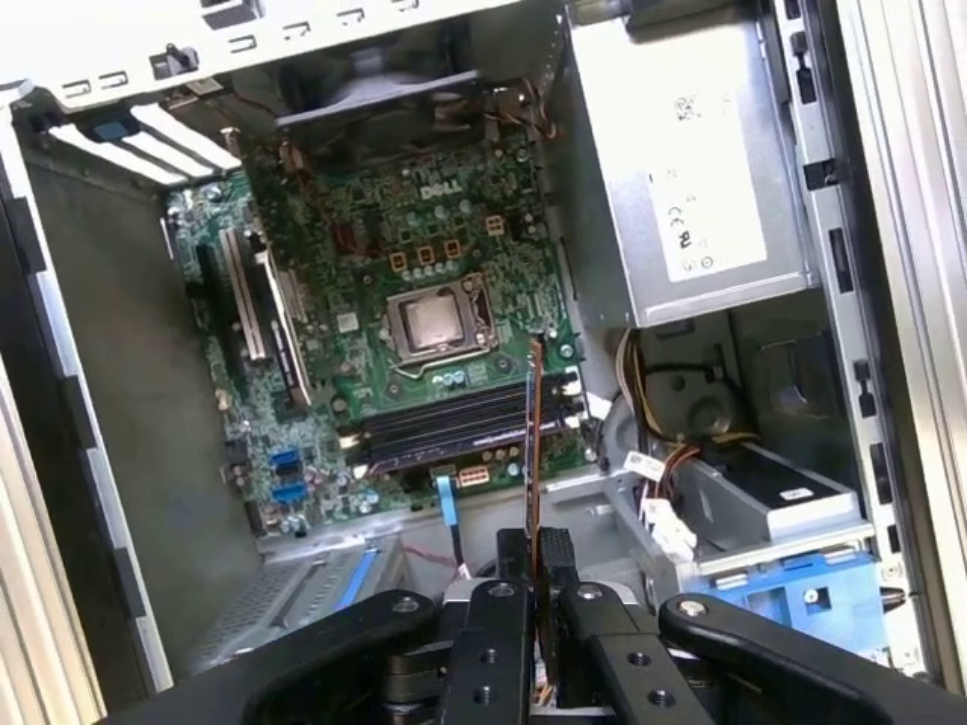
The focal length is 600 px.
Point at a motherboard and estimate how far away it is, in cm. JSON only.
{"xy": [370, 302], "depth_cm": 39.8}
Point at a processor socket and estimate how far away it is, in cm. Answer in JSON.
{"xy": [441, 320], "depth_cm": 39.3}
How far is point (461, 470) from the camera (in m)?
0.395
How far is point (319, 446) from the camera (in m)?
0.403
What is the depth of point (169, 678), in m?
0.261
